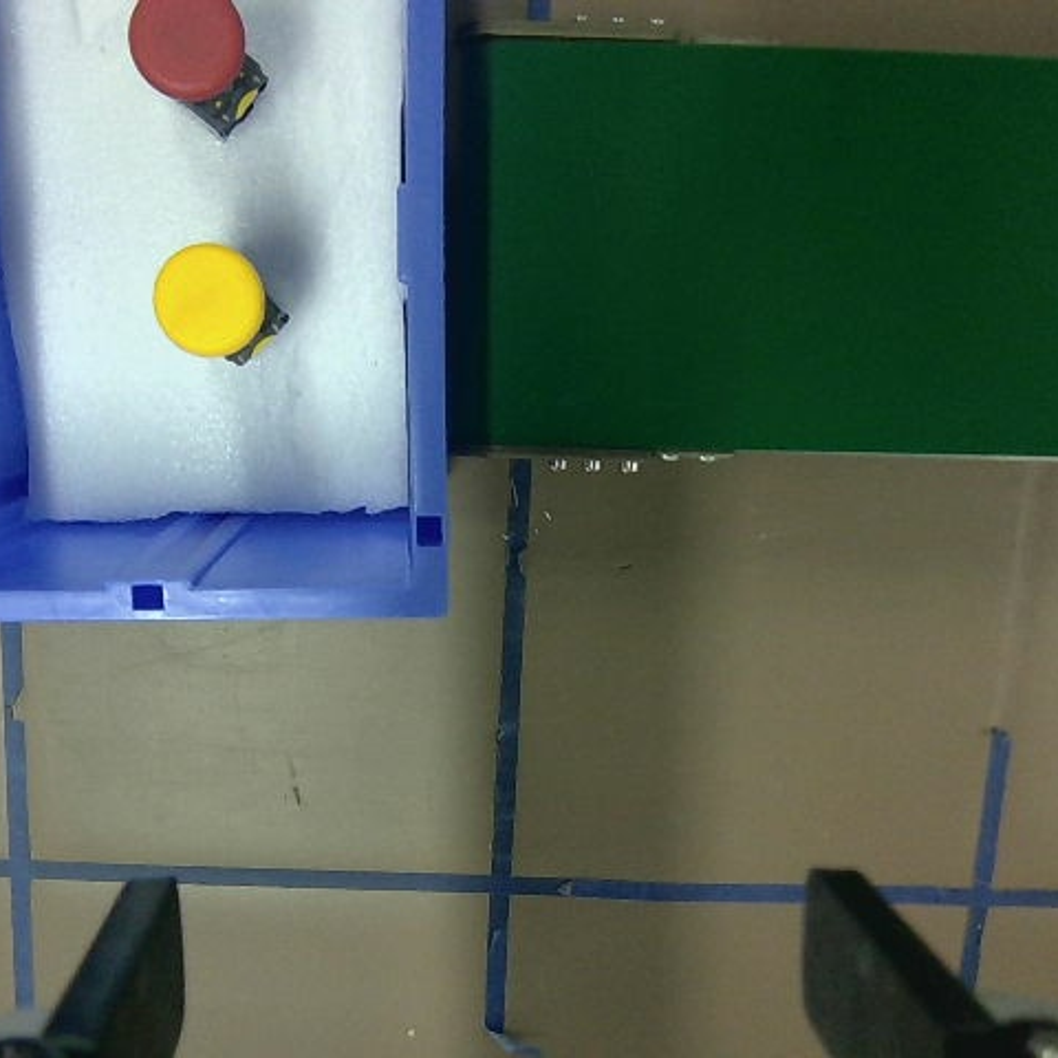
<question>What width must the gripper clear to close on the yellow cap at <210, 296>? Use a full sentence.</question>
<answer>The width across the yellow cap at <210, 296> works out to 3.8 cm.</answer>
